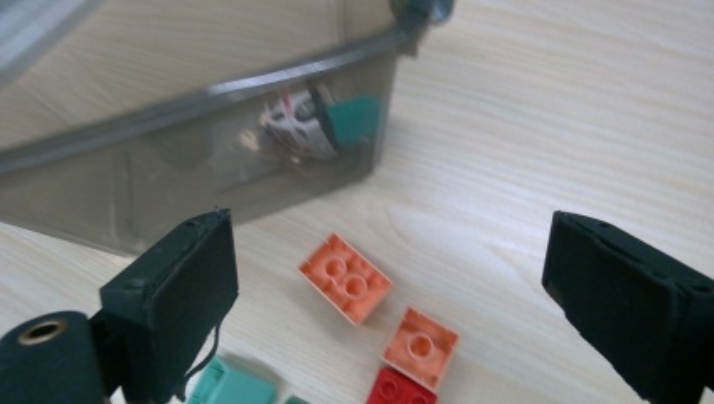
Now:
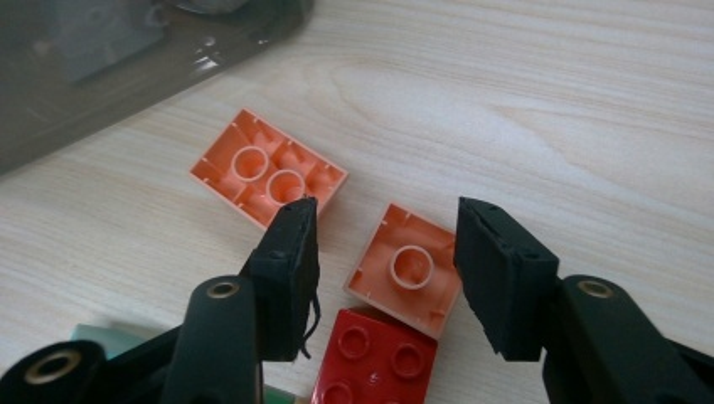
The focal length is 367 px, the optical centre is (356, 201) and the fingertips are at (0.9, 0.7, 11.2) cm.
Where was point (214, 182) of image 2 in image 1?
[311, 276]
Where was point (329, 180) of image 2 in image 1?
[381, 284]
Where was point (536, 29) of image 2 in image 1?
[522, 196]
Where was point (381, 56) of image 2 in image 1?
[419, 200]
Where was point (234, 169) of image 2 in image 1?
[324, 269]
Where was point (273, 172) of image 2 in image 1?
[347, 275]
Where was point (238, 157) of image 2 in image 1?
[327, 263]
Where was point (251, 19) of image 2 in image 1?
[338, 164]
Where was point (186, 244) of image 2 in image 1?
[281, 310]
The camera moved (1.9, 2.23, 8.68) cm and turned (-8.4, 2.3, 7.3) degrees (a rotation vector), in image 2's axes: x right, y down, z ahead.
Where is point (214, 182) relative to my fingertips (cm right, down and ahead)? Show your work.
Same point in image 1: (311, 276)
Lens distortion: small
Corrected for the turn = (311, 276) rotated by (8.4, -2.3, -7.3) degrees = (303, 228)
Disparity in x = 303 - 214 = 89 px
Pixels from centre = 303 - 356 = -53 px
Depth = (focal length · move right - pixels from centre · move ahead) / disparity = (367 · 1.9 - (-53) · 8.68) / 89 = (697.3 - (-460.04)) / 89 = 1157.34 / 89 = 13.0 cm
Right of the camera = (x - centre x) · depth / focal length = (214 - 356) · 13.0 / 367 = -5.0 cm
Down from the camera = (y - centre y) · depth / focal length = (182 - 201) · 13.0 / 367 = -0.7 cm
Offset = (right, down, depth) - fingertips = (-5.0, -0.7, 13.0) - (0.9, 0.7, 11.2) = (-5.9, -1.4, 1.8) cm
Is that point where the fingertips would close? no
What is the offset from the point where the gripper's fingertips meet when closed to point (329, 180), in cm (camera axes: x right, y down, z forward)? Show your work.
Same point in image 1: (381, 284)
Lens distortion: small
Corrected for the turn = (381, 284) rotated by (8.4, -2.3, -7.3) degrees = (373, 226)
Disparity in y = 226 - 180 = 46 px
Pixels from centre = 226 - 201 = 25 px
Depth = (focal length · move down - pixels from centre · move ahead) / disparity = (367 · 2.23 - 25 · 8.68) / 46 = (818.41 - 217) / 46 = 601.41 / 46 = 13.1 cm
Right of the camera = (x - centre x) · depth / focal length = (329 - 356) · 13.1 / 367 = -1.0 cm
Down from the camera = (y - centre y) · depth / focal length = (180 - 201) · 13.1 / 367 = -0.7 cm
Offset = (right, down, depth) - fingertips = (-1.0, -0.7, 13.1) - (0.9, 0.7, 11.2) = (-1.9, -1.4, 1.9) cm
Is that point where the fingertips would close? no
